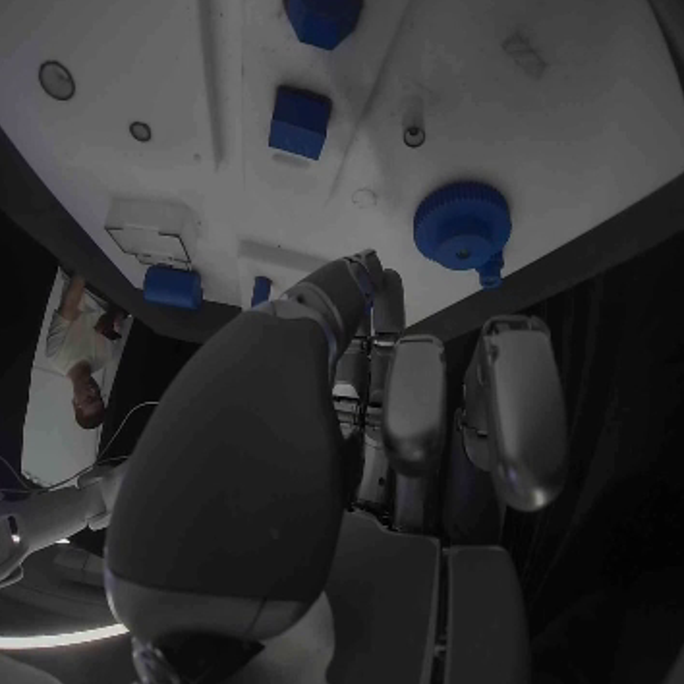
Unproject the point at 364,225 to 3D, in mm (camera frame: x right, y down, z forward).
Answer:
(16, -65, 179)

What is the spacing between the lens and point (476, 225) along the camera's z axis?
0.138 meters

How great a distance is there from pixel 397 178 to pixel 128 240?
0.203 metres

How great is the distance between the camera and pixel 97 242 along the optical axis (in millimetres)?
195

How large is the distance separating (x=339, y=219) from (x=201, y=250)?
5.35 inches

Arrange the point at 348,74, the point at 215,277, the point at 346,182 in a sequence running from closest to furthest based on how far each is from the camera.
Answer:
1. the point at 348,74
2. the point at 346,182
3. the point at 215,277

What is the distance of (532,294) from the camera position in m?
0.227

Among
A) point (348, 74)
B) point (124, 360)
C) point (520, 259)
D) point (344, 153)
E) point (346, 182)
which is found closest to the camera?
point (348, 74)

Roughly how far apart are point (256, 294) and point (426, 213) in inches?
6.25

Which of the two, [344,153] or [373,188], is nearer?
[344,153]

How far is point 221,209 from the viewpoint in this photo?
170 millimetres

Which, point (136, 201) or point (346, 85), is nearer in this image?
point (346, 85)

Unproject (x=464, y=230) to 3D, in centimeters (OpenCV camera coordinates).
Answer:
(7.1, -5.0, 14.0)

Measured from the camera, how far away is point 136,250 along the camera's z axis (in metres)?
0.179

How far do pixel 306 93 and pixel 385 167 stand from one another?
0.057 m

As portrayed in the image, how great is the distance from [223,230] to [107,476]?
559mm

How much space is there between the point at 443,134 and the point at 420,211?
0.047 metres

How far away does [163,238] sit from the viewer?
164 mm

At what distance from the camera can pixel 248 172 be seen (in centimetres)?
13.0

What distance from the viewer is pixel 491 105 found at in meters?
0.089

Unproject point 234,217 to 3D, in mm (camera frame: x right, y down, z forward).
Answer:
(-78, -76, 179)

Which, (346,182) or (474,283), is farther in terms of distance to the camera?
(474,283)

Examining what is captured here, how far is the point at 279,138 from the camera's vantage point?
0.297 ft
